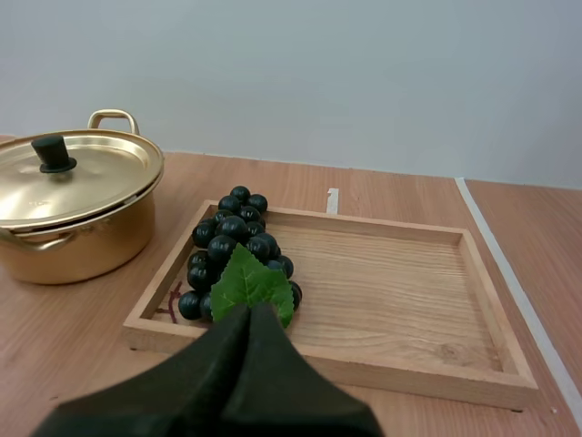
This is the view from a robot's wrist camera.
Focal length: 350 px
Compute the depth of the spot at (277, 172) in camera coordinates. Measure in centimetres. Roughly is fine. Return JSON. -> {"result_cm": 47}
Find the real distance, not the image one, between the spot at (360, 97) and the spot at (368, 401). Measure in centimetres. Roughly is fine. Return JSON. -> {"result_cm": 34}
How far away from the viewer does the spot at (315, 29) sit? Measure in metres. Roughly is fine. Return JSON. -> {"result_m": 0.39}
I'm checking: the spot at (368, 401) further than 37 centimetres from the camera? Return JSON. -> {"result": false}
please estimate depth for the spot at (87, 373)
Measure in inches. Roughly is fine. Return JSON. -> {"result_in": 9}
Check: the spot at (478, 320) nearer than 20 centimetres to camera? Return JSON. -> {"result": false}
